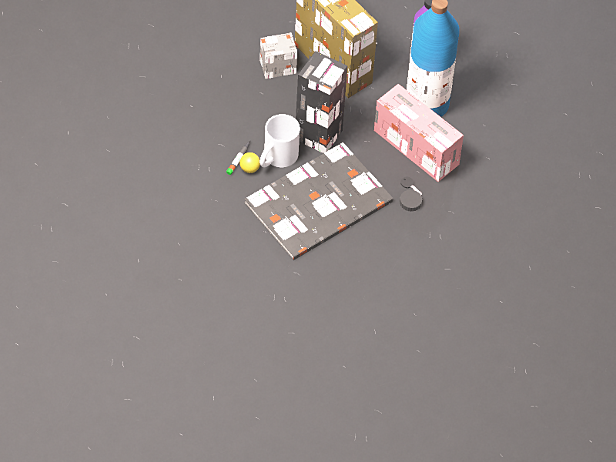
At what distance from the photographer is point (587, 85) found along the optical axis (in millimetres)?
4891

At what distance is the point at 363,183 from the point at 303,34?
13.84 inches

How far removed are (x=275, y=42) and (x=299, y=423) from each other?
82.8cm

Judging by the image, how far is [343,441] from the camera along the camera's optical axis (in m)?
4.412

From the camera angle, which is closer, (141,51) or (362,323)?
(362,323)

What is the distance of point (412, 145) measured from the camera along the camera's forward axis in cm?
473.3

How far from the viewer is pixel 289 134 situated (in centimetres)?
476.2

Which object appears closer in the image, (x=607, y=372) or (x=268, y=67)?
(x=607, y=372)

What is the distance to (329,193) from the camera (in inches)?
185.20

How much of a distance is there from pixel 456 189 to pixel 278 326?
47.3cm

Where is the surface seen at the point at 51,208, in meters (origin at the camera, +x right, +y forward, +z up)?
(-0.491, 4.677, 0.044)

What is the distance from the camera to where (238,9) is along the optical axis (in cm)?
497.0

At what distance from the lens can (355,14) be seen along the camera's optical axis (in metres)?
4.723

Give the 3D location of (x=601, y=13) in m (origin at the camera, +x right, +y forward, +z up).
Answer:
(0.602, 4.999, 0.446)

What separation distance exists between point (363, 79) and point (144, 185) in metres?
0.491

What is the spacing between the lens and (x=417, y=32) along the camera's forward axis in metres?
4.645
